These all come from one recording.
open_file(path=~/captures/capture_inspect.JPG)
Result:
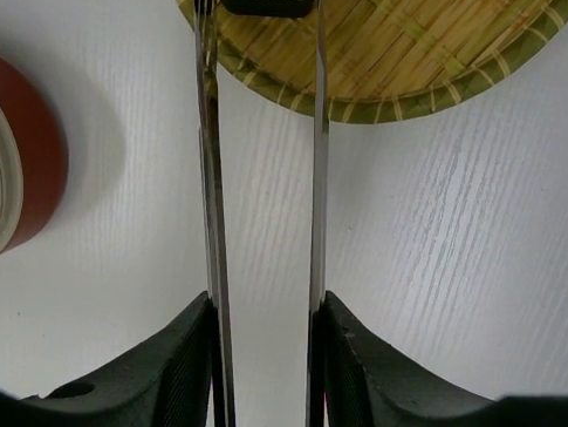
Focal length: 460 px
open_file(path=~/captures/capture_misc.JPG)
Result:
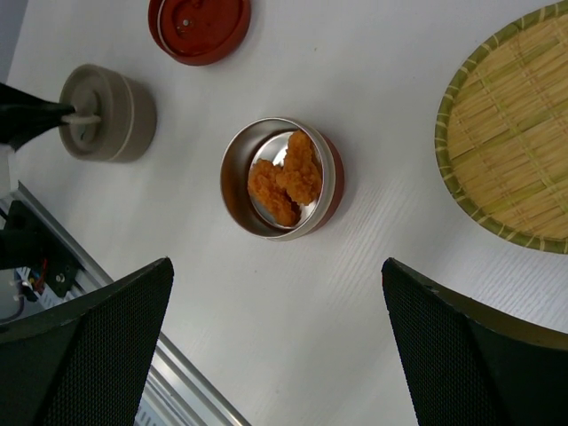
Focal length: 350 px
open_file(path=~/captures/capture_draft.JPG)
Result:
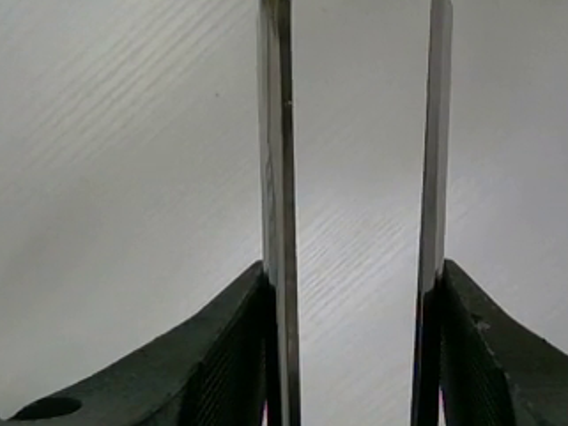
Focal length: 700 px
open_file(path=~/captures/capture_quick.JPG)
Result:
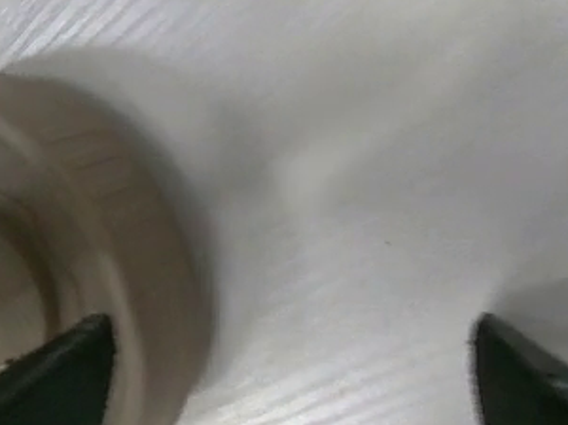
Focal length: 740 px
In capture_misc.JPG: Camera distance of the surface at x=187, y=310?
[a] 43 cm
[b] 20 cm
a

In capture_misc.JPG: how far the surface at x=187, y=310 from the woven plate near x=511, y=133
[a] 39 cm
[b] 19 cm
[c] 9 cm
a

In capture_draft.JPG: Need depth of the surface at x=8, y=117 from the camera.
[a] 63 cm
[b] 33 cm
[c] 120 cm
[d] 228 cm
b

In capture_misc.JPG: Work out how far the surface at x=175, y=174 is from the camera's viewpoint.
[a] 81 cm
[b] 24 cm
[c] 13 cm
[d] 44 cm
d

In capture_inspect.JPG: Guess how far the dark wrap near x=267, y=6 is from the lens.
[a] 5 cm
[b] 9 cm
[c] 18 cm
c

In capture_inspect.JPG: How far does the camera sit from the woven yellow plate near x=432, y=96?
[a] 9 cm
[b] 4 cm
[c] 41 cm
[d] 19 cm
d

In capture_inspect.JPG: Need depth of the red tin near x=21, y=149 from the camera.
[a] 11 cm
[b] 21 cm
b

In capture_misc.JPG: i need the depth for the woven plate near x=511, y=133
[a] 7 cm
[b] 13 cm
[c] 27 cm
c

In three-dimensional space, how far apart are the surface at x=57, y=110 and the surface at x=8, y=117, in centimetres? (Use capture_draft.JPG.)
2 cm

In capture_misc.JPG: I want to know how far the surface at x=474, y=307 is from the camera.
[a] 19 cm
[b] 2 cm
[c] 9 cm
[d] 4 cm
c

